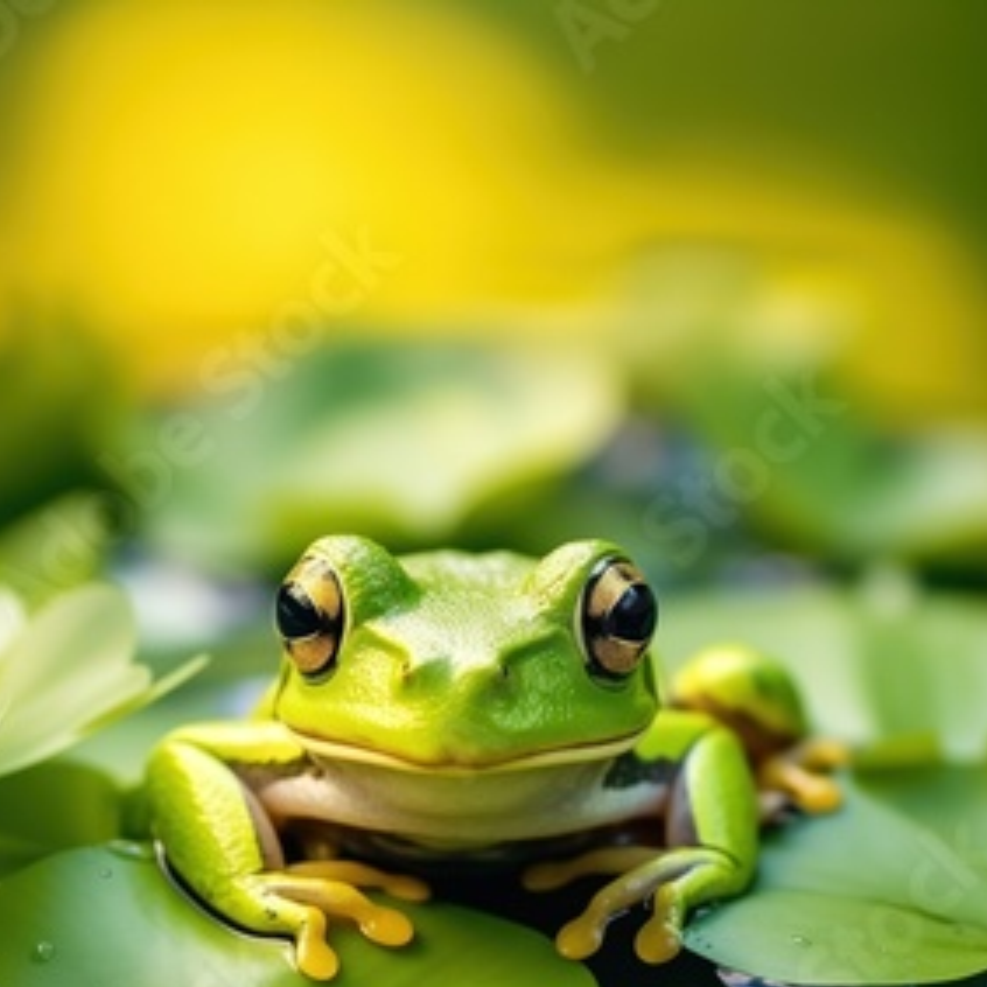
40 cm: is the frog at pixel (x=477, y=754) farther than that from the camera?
No
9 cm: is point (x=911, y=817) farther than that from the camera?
Yes
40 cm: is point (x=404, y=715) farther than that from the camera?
No
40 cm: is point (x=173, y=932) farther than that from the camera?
No
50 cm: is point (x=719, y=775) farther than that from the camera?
No
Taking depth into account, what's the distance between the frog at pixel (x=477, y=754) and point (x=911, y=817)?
3.6 cm or so.
